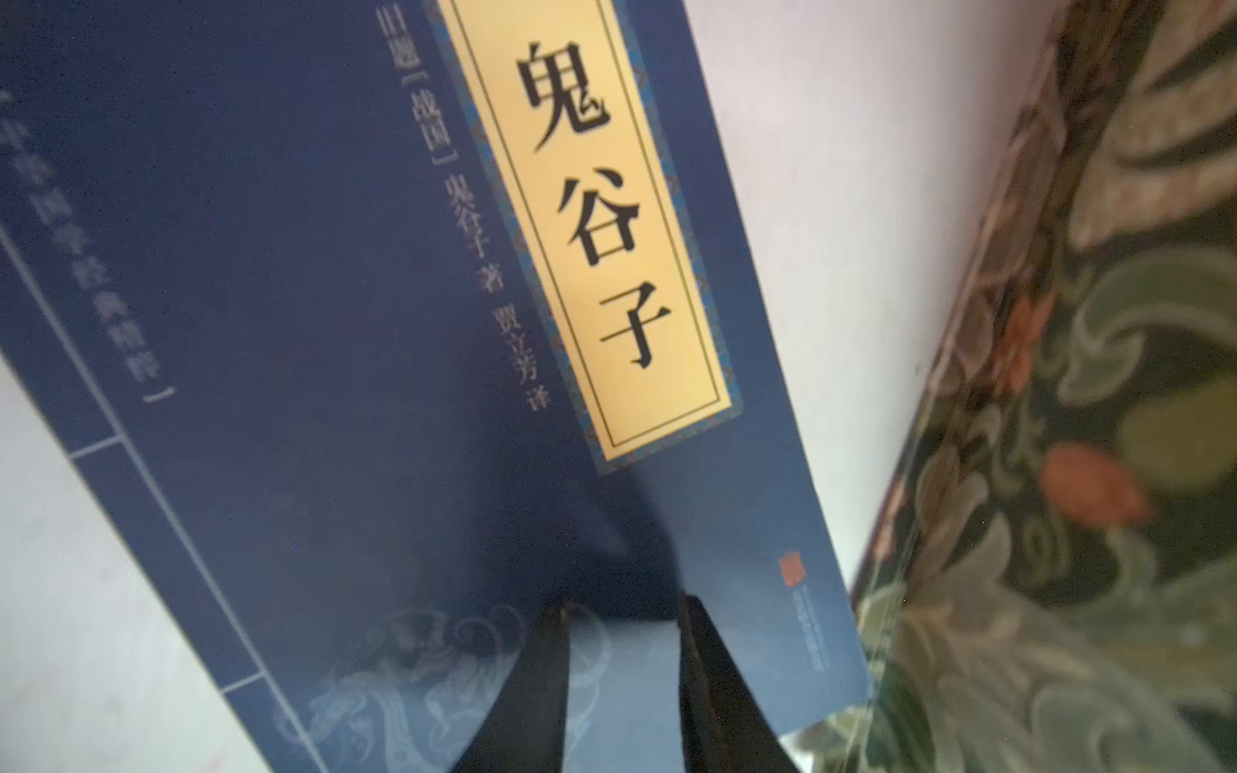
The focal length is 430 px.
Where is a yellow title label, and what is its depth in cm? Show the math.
Pixel: (543, 52)
Edge pixels: (522, 231), (664, 178)
Span in the image = sqrt((664 - 522)**2 + (231 - 178)**2) = 152 px
True span ~ 3.1 cm
Distance from the camera = focal length * true span / span in the image = 430 * 3.1 / 152 = 8.8 cm
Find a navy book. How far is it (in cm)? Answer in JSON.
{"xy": [388, 342], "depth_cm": 8.6}
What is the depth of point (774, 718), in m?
0.12
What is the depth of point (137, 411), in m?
0.08
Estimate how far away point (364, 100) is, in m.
0.08
